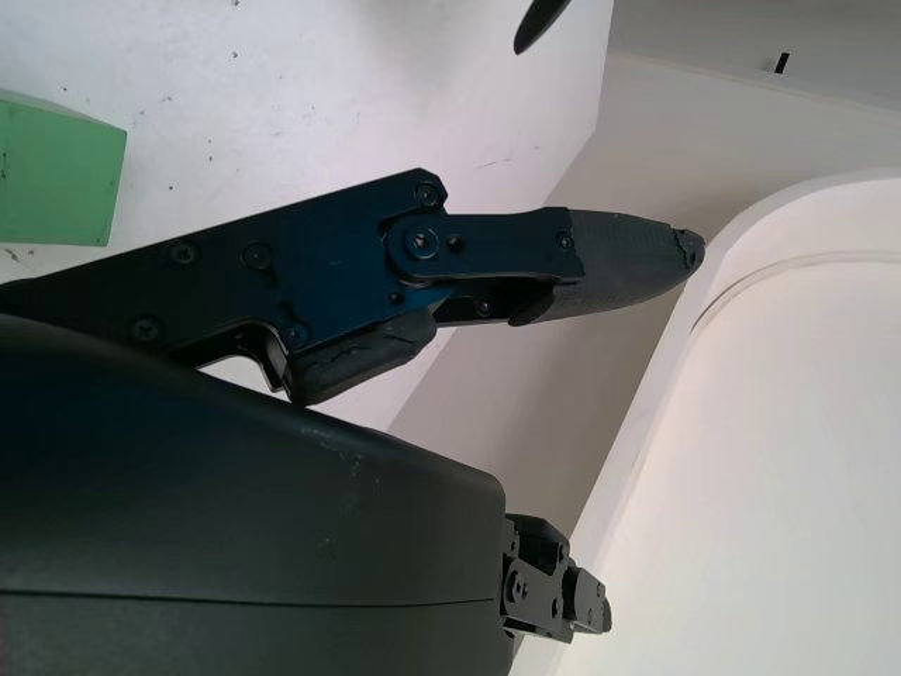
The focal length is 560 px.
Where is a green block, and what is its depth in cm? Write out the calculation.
Pixel: (61, 161)
Edges: (57, 242), (63, 109)
Apparent size = sqrt((63 - 57)**2 + (242 - 109)**2) = 133 px
True size ~ 5.1 cm
Depth = focal length * true size / apparent size = 560 * 5.1 / 133 = 21.5 cm
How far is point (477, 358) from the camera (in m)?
1.11
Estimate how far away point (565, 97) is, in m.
0.79
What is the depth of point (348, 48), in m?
0.38
